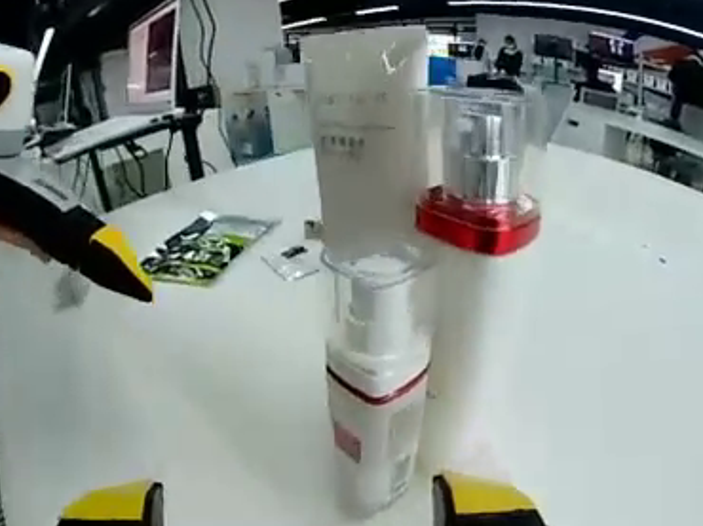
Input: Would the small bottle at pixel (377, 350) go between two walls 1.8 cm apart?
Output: no
